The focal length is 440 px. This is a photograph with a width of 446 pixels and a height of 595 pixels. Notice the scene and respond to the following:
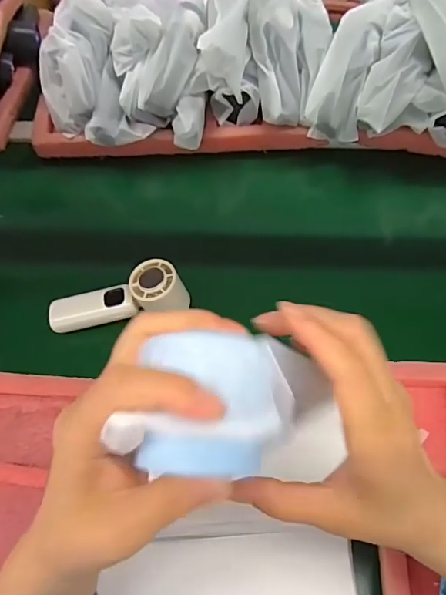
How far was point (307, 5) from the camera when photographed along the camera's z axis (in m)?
0.66

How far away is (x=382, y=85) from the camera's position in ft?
1.93

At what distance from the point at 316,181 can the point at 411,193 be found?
155 millimetres

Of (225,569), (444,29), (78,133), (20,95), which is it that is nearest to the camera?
(225,569)

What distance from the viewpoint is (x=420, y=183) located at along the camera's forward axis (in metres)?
0.69

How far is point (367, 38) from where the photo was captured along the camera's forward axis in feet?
2.03

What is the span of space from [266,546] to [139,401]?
1.074 feet

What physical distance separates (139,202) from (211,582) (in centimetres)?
62.8

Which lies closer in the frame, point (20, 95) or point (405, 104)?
point (405, 104)

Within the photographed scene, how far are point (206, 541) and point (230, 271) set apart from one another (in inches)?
22.86

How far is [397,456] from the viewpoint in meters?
0.19

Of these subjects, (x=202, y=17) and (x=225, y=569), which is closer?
(x=225, y=569)

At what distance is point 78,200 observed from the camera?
2.726 ft

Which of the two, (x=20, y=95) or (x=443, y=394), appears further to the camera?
(x=20, y=95)

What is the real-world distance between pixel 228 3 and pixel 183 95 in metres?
0.13

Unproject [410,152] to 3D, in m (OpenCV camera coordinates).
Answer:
(0.279, -0.213, 0.652)

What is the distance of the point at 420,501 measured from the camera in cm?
21.0

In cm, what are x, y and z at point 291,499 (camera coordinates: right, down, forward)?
(3.4, 10.1, 20.8)

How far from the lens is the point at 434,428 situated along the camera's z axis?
0.41m

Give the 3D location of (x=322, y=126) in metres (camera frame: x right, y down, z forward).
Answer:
(0.140, -0.235, 0.626)

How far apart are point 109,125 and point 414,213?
48.7 cm

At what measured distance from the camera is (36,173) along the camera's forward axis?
77.9 centimetres

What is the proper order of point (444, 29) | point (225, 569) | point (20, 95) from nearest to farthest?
1. point (225, 569)
2. point (444, 29)
3. point (20, 95)
